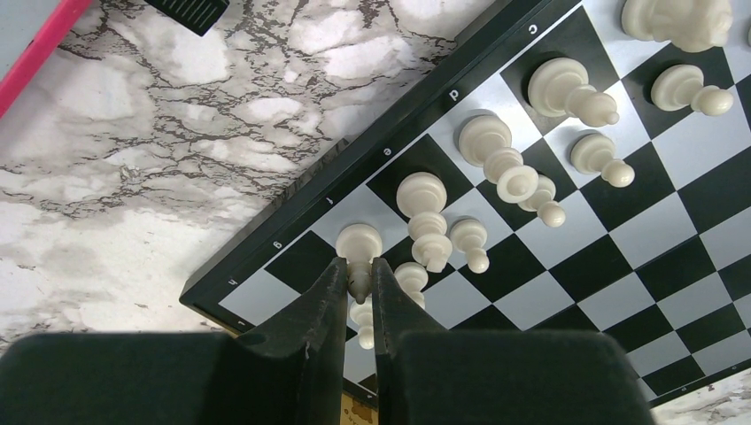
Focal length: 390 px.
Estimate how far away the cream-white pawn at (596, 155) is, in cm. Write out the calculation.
Physical size ~ 2.3 cm
Opposite edges: (574, 146), (633, 171)
Apparent size = sqrt((633 - 574)**2 + (171 - 146)**2) = 64 px
Distance from the camera = focal length * physical size / apparent size = 390 * 2.3 / 64 = 14.0 cm
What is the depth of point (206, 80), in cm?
14.3
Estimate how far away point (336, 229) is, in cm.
16.4
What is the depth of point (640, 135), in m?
0.148
